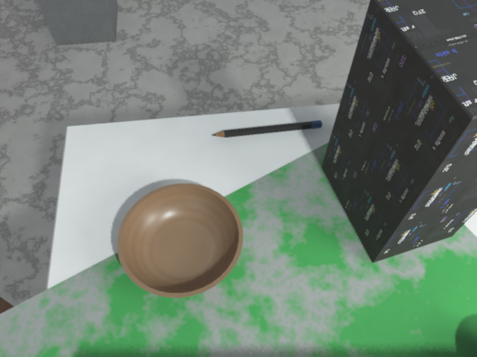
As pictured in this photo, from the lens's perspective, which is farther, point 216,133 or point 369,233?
point 216,133

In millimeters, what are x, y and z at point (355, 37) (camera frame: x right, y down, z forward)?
(383, -464, 1436)

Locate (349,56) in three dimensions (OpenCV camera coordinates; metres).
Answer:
(0.351, -0.389, 1.388)

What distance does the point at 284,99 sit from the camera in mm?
1286

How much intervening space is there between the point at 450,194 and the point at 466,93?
0.261ft

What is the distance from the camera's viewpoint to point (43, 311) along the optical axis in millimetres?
299

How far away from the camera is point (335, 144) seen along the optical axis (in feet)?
1.068

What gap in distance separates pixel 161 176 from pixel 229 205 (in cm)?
7.5

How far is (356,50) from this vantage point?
0.850ft

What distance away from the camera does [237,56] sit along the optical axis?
1385 millimetres

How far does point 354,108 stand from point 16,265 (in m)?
0.958

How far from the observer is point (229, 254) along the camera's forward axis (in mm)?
308

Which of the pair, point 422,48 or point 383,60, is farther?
point 383,60

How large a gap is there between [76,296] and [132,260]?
0.154 ft

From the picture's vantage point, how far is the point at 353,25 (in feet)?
4.820

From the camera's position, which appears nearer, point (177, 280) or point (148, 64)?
point (177, 280)

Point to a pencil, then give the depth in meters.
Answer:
(270,129), 0.380 meters

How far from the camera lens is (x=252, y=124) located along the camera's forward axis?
0.391 metres
